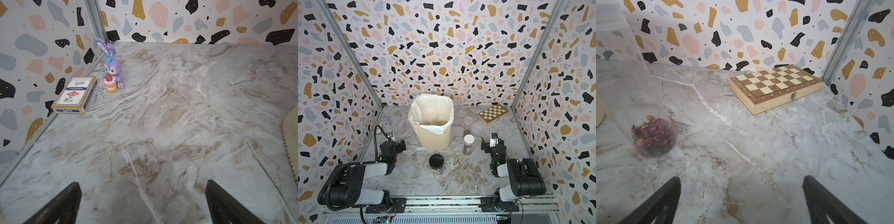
Tell me the distance from the viewpoint to the card box @ (x=75, y=95). I need it in centimetres. Leave out the unit. 24.4
Is the purple bunny toy @ (x=111, y=67) farther from the camera than pixel (x=251, y=66), or is it the other way around? pixel (x=251, y=66)
How do pixel (x=213, y=149) and pixel (x=208, y=78) compare, which is closer to the camera? pixel (x=213, y=149)
Judging by depth only, is pixel (x=106, y=97) nearer to the viewer than pixel (x=106, y=168)? Return a boolean. false
What is the distance between pixel (x=72, y=95) and pixel (x=106, y=97), measured point to point? I need it in centimetres. Leave out the unit. 6.3
Can you tell how far pixel (x=110, y=72) is from the camera? I need it in centimetres. Leave out the unit. 25.6
what depth is pixel (x=72, y=95) at
I need it in centimetres. Leave out the unit. 24.3
